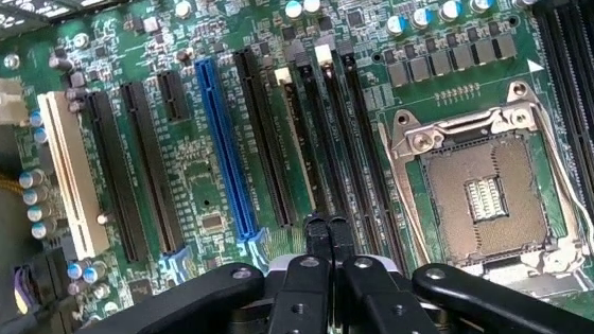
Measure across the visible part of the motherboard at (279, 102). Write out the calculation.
Real size ~ 27.0 cm
Endpoints: (30, 111), (564, 92)
Size in pixels = sqrt((564 - 30)**2 + (111 - 92)**2) = 534 px
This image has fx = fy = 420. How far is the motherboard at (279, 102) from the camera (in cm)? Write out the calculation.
Depth = focal length * real size / size in pixels = 420 * 27.0 / 534 = 21.2 cm
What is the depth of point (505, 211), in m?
0.198
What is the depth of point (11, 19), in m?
0.204
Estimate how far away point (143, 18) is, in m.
0.218
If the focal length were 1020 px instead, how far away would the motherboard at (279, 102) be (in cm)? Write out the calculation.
Depth = focal length * real size / size in pixels = 1020 * 27.0 / 534 = 51.6 cm
